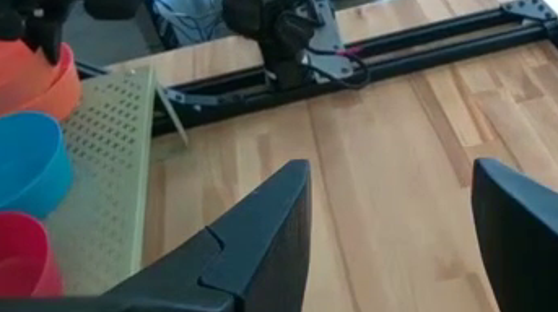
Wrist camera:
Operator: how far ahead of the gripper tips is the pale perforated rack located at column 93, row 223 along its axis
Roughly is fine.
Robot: 0.27 m
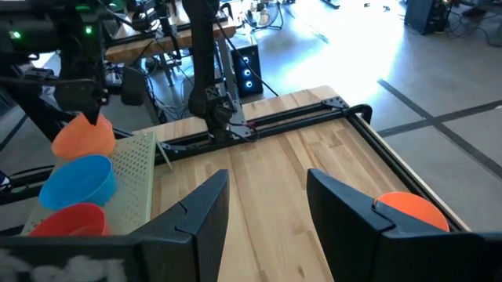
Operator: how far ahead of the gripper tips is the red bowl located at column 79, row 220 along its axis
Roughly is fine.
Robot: 0.23 m
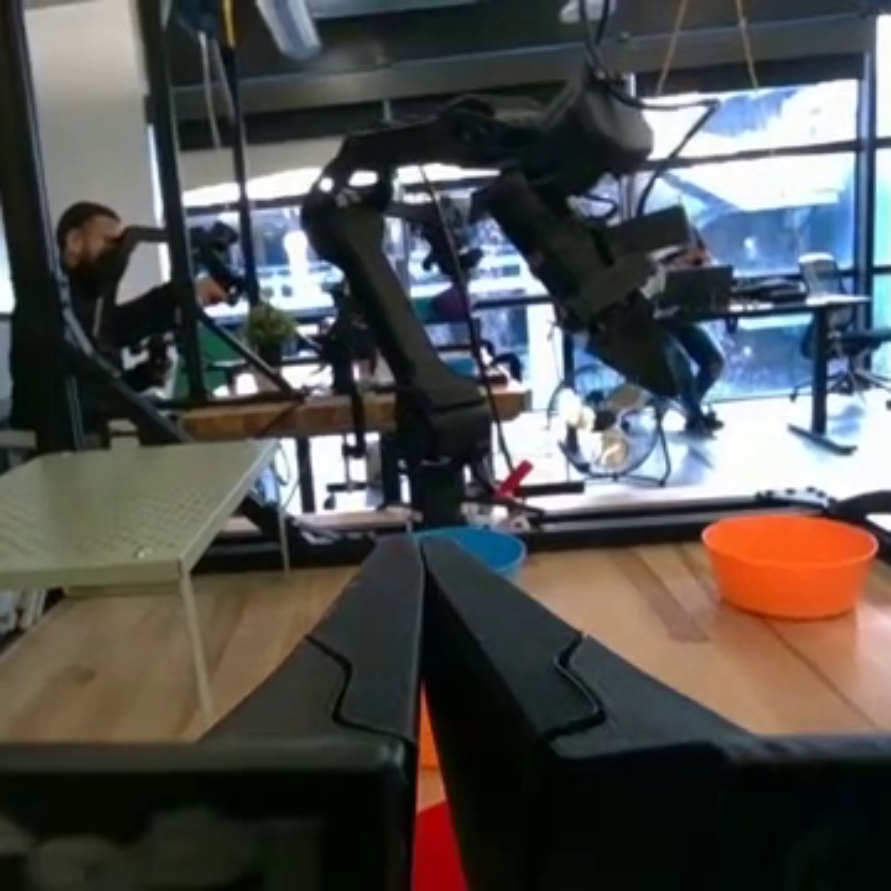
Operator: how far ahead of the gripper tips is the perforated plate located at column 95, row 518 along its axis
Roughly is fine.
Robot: 0.36 m
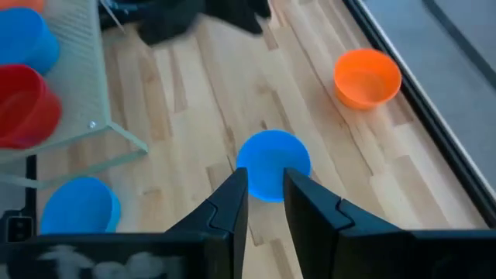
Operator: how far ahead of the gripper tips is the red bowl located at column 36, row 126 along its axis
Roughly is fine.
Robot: 0.21 m
